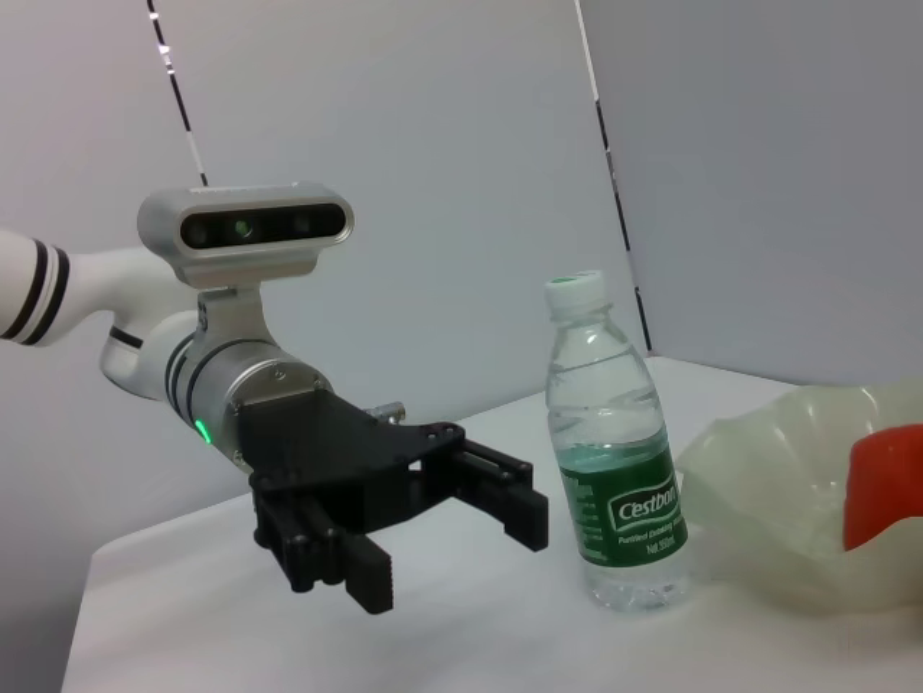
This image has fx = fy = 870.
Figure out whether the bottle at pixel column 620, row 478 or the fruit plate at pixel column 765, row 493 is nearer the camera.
The bottle

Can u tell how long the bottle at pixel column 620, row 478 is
6.9in

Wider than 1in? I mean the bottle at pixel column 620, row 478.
Yes

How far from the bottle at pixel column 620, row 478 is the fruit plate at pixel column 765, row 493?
4.9in

